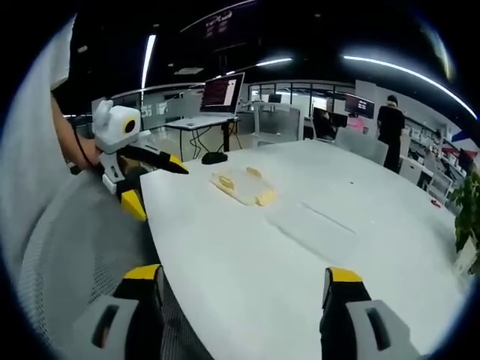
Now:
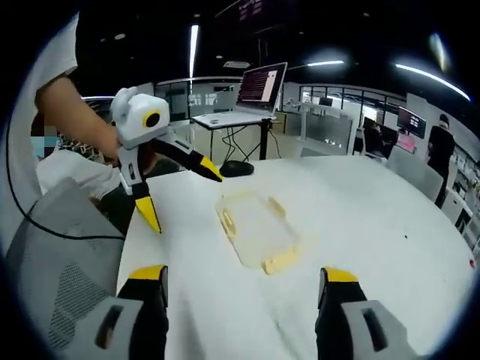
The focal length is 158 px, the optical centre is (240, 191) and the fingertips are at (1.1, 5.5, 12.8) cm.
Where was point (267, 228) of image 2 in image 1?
[251, 184]
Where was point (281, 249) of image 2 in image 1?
[265, 193]
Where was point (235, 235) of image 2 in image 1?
[233, 189]
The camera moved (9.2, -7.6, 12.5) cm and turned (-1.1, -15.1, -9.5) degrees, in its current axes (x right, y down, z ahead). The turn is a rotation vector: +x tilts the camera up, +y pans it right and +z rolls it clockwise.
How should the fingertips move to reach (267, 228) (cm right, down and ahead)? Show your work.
Same point in image 1: (251, 184)
Lens distortion: small
With the camera's turn undone = (251, 184) rotated by (1.1, 15.1, 9.5) degrees = (296, 186)
Parallax in y = 186 − 228 = -42 px
Pixels from centre = 186 − 191 = -5 px
Depth = (focal length × move down − pixels from centre × move ahead) ÷ parallax = (158 × (-7.6) − (-5) × 12.5) ÷ (-42) = (-1200.8 − (-62.5)) ÷ (-42) = -1138.3 ÷ (-42) = 27.1 cm
Right of the camera ≈ 4.7 cm
Down from the camera ≈ 6.5 cm
From the fingertips = (right, down, depth) − fingertips = (4.7, 6.5, 27.1) − (1.1, 5.5, 12.8) = (3.6, 1.0, 14.3) cm
Between the fingers? no
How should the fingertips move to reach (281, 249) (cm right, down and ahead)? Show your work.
Same point in image 1: (265, 193)
Lens distortion: too large to triangulate
Depth ≈ 23.3 cm
Right of the camera ≈ 6.5 cm
Down from the camera ≈ 9.2 cm
From the fingertips = (right, down, depth) − fingertips = (6.5, 9.2, 23.3) − (1.1, 5.5, 12.8) = (5.4, 3.7, 10.5) cm
Between the fingers? no
